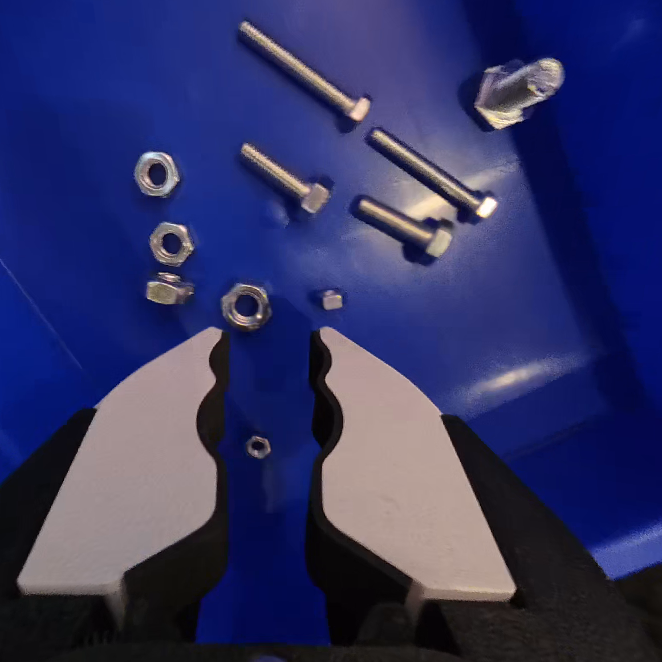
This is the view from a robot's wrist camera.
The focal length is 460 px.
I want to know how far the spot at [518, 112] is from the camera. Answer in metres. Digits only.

0.152

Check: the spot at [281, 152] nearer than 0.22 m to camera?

Yep

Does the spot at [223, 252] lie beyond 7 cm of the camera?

Yep

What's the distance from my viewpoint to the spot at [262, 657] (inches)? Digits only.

1.9

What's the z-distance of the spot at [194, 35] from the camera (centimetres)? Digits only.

14.2

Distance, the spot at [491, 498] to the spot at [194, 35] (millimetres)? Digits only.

150

